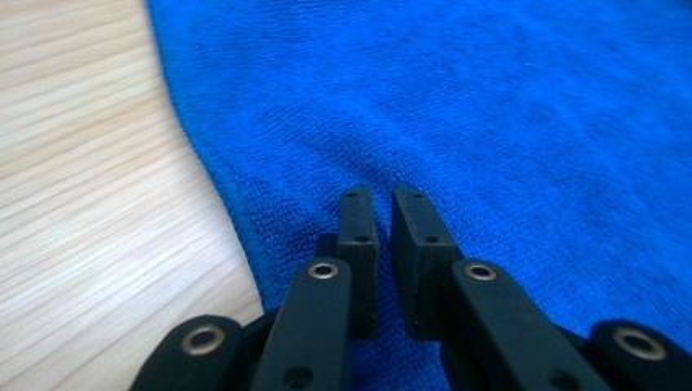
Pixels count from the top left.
What's the camera's distance to point (552, 157)? (in m) Format: JSON
=> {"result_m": 0.165}
For my depth test, please say which of point (102, 41) and point (201, 228) is the farther object. Format: JSON
=> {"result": "point (102, 41)"}
Roughly how much farther back than point (348, 168) is point (400, 109)? (in m) Format: JSON
=> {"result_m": 0.030}
depth from camera for point (589, 207)
(in m) Format: JSON
=> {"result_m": 0.153}
Need depth of point (87, 44) from the camera. (in m) Format: JSON
=> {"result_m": 0.149}
